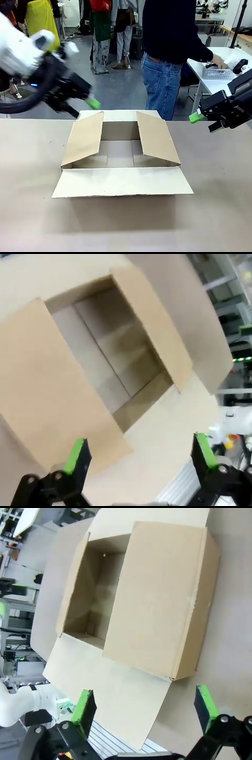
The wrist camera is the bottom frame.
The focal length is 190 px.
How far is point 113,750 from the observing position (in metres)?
0.661

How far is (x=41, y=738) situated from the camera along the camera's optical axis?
3.55 inches

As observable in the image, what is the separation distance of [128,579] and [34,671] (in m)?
2.277

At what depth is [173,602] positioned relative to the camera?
0.269m

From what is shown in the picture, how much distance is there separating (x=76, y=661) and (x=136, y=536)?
0.288 m

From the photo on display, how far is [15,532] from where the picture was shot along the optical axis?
1.442 meters

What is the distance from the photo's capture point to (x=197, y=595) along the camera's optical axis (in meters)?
0.262

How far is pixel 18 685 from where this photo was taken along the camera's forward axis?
6.560 feet

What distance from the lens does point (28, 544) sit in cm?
324.9

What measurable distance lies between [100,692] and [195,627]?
0.701 ft

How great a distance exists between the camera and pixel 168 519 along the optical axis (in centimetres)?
30.6

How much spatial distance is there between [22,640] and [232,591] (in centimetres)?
221.2

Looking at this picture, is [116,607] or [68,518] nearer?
[116,607]

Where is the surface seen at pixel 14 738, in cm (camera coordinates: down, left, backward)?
(198.9, 217.4, -283.9)

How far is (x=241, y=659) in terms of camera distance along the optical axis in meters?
0.297

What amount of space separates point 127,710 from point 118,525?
0.394 metres

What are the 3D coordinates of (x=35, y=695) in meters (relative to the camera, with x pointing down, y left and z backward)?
(0.245, 0.366, -0.682)

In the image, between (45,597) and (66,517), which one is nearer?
(45,597)

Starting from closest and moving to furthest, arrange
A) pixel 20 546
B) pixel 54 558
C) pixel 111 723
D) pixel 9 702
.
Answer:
pixel 111 723, pixel 9 702, pixel 54 558, pixel 20 546

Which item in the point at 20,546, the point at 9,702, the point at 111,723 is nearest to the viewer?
the point at 111,723

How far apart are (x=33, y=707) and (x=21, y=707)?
0.211 ft

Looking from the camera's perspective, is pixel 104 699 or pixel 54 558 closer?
pixel 104 699

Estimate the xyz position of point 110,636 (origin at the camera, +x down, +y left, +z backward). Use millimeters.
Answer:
(5, 26, -306)
